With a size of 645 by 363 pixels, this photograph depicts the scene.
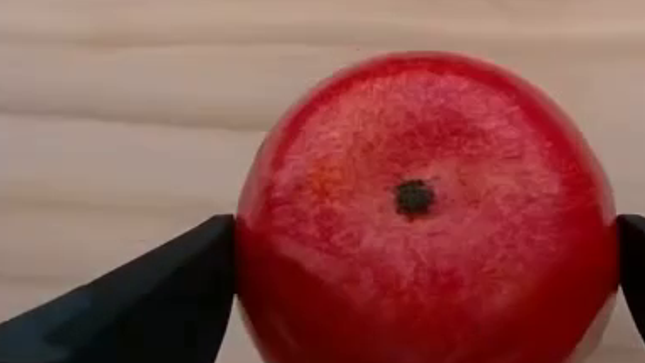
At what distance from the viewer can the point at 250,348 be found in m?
0.168

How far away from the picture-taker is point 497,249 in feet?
0.267

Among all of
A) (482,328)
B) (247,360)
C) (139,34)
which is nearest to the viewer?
(482,328)

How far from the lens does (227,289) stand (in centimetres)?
10.0

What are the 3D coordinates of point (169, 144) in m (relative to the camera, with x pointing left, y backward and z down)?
(0.050, -0.188, -0.013)

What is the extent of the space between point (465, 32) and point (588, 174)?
0.296ft

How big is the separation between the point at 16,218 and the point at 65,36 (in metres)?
0.068

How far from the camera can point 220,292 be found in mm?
97

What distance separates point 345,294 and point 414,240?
0.52 inches

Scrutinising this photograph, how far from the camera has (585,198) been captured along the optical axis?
0.084m

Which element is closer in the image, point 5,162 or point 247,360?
point 247,360

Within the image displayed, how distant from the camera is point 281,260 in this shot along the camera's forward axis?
90 mm

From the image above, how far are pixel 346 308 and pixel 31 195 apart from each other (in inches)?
6.16

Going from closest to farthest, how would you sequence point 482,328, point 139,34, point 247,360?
1. point 482,328
2. point 247,360
3. point 139,34

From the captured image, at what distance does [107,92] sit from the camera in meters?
0.199

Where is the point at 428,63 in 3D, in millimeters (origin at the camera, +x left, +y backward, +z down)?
(-19, -95, -21)

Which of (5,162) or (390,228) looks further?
(5,162)

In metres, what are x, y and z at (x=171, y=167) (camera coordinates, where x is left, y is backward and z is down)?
(0.049, -0.187, -0.005)

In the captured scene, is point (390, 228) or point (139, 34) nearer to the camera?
point (390, 228)

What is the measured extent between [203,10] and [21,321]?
147 millimetres

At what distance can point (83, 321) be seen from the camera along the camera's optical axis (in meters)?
0.067

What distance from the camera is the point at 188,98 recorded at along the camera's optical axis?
0.621 ft

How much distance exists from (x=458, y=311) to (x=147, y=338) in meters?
0.043
